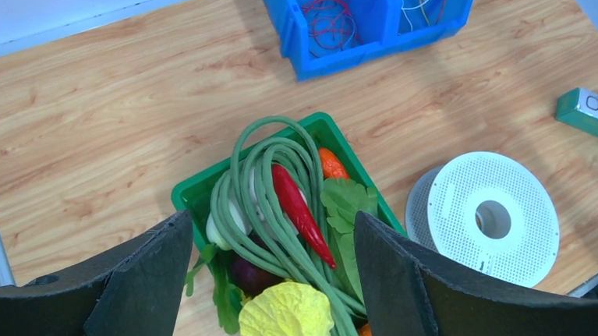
lateral gap from the fingertips to the green tray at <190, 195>	left: 113 millimetres
lateral gap from the fingertips to the pale-grey perforated round plastic spool	right: 288 millimetres
lateral gap from the fingertips to the carrot at <332, 167>	right: 80 millimetres
the pale-grey perforated round plastic spool along-axis offset from the gripper tips	206 millimetres
TCP to the green tray along tool axis	186 millimetres
